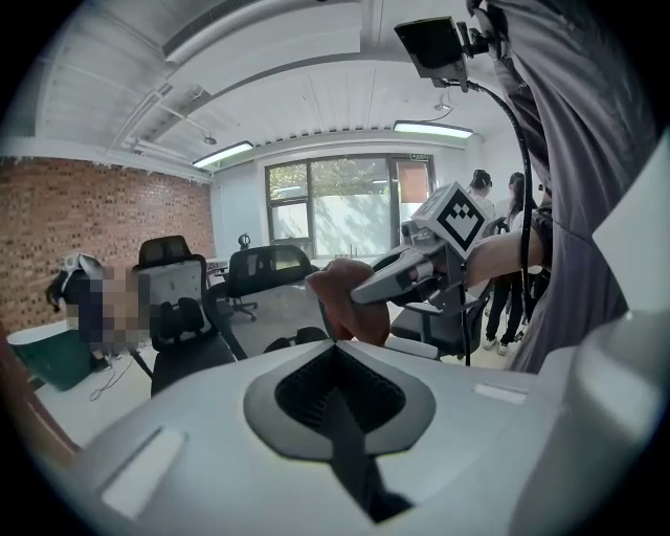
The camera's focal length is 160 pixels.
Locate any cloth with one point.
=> (351, 305)
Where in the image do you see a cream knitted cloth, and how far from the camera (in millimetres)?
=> cream knitted cloth not found
